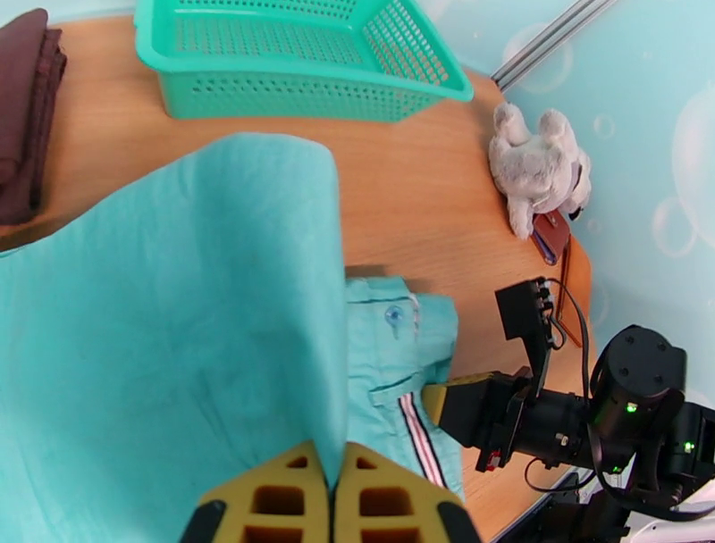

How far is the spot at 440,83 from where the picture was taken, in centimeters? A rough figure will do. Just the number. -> 39
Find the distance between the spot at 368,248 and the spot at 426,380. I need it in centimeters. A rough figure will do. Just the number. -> 14
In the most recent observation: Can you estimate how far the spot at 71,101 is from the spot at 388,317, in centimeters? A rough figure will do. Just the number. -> 37
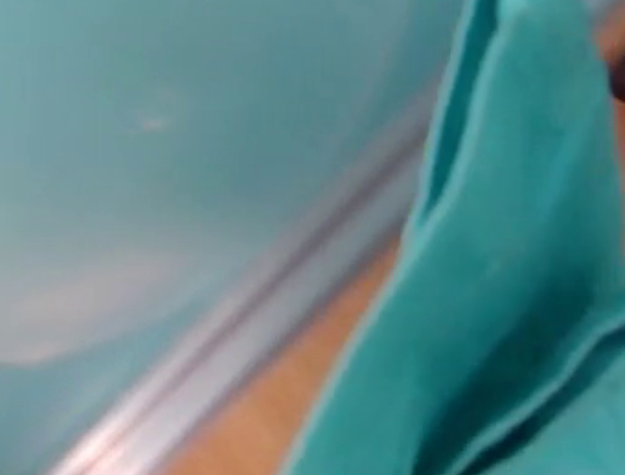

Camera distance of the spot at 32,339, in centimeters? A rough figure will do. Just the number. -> 34
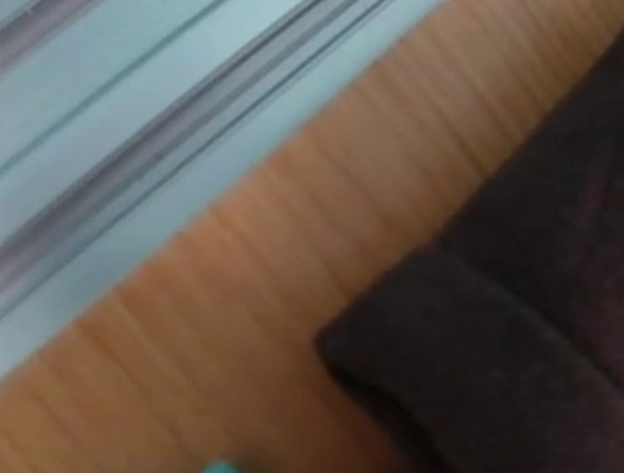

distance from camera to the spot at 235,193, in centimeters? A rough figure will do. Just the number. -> 10
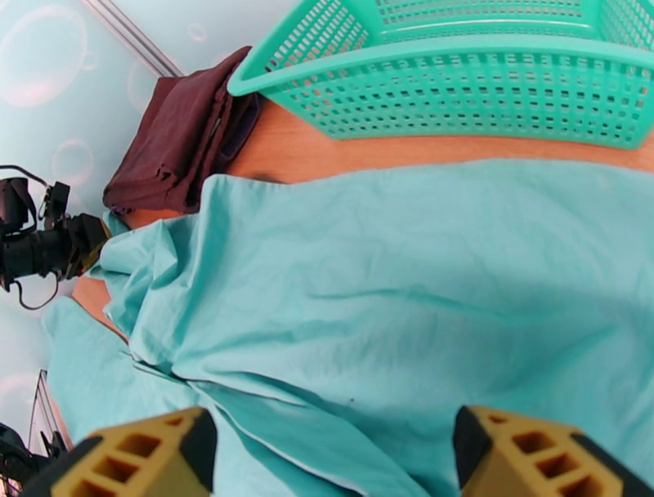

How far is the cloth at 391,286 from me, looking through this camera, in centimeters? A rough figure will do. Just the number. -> 21
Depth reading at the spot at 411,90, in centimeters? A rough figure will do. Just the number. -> 20
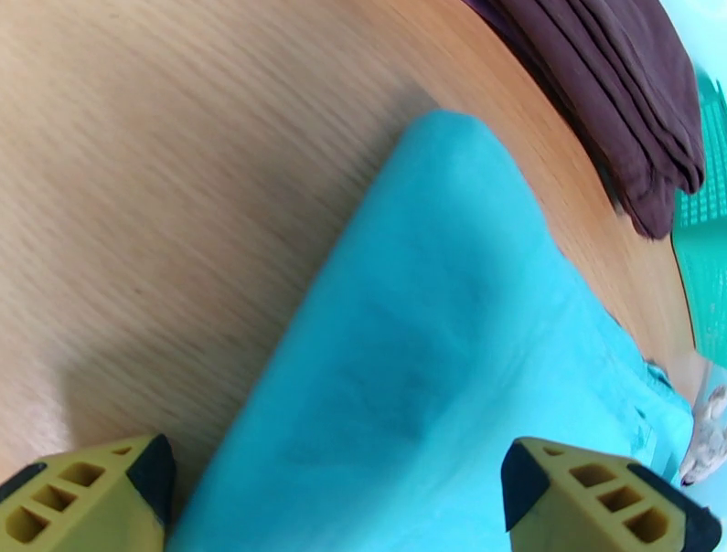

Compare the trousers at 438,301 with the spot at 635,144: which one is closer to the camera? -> trousers at 438,301
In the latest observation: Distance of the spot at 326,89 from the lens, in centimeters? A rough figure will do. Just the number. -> 11
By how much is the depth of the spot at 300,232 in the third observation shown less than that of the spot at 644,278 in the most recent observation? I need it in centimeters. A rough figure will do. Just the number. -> 13
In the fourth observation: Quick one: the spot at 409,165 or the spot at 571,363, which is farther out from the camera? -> spot at 409,165
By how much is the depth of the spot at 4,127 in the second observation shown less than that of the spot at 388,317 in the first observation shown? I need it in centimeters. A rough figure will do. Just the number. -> 6
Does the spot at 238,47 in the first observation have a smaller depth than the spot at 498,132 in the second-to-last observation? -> Nope
